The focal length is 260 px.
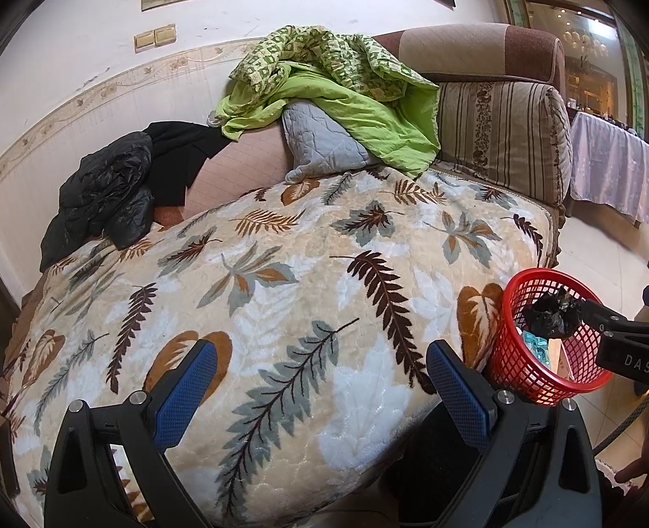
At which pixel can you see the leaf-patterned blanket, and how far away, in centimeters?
(282, 291), 34.6 centimeters

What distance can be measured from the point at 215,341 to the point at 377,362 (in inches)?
7.48

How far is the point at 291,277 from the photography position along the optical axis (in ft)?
1.22

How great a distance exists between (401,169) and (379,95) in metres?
0.31

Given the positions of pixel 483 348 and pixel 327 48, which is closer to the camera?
pixel 483 348

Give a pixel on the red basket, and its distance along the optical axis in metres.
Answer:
(533, 366), 0.187 metres

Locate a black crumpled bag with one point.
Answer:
[549, 314]

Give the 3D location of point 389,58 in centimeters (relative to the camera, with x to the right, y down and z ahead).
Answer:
(21.4, -67.9, 62.9)

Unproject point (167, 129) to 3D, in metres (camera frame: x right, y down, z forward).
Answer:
(-0.561, -0.487, 0.705)

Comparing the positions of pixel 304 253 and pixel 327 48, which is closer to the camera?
pixel 304 253

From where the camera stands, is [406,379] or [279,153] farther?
[279,153]

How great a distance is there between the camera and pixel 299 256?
417mm

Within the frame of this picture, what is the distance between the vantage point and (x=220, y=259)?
0.43m

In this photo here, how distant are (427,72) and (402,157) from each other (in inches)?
14.70

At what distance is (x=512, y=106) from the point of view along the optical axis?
1.519ft

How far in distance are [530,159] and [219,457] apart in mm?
825

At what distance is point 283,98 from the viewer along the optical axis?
2.419ft

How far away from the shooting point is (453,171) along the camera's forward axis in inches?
27.18

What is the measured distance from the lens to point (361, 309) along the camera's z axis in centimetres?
29.8

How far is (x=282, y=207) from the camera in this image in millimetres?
595
